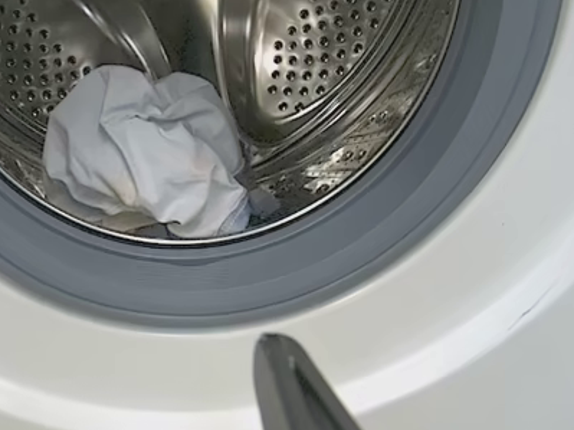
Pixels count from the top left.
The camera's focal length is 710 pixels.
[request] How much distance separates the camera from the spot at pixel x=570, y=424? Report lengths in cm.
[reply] 46.4
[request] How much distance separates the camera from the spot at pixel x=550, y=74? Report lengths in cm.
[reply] 35.6
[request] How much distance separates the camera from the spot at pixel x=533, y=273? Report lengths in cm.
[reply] 40.9
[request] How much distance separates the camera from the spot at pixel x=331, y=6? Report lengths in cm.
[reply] 61.5
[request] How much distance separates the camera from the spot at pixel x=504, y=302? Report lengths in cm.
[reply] 41.7
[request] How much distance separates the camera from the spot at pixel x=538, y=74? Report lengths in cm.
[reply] 35.1
